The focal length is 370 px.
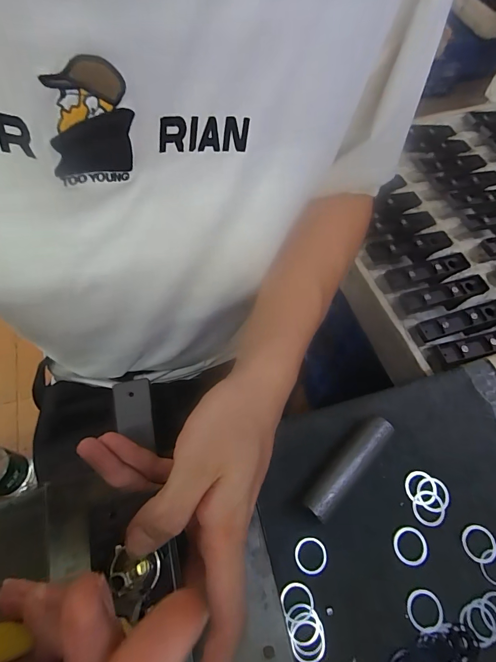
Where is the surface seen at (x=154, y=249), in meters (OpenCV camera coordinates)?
(-0.065, -0.056, 0.253)

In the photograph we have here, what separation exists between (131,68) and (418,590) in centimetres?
37.1

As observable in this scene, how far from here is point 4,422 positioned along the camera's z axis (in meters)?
1.02

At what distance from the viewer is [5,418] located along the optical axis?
1022 millimetres

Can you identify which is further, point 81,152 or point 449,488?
point 449,488

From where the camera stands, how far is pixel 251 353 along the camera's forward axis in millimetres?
242

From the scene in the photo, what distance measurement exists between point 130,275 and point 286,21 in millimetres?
173

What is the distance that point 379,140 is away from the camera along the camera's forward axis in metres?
0.28

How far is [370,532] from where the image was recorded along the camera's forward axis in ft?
0.93

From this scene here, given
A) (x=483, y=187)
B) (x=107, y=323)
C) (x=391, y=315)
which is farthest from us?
(x=483, y=187)

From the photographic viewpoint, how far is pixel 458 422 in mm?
324

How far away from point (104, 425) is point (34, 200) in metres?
0.31

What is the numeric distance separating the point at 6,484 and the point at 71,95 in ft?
3.05

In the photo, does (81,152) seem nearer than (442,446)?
Yes

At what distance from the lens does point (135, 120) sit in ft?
0.60

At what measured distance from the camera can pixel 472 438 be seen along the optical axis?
1.043 feet

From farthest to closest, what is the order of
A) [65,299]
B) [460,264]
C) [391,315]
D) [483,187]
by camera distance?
1. [483,187]
2. [460,264]
3. [391,315]
4. [65,299]

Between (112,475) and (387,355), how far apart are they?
0.45 metres

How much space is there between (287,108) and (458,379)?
0.905 ft

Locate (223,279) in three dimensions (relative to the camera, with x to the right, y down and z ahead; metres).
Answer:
(-0.021, -0.043, 0.308)

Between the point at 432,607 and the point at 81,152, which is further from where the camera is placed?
the point at 432,607

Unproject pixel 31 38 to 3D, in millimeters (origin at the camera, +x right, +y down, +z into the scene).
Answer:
(-85, -115, 144)

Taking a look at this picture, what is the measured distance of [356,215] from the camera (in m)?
0.35
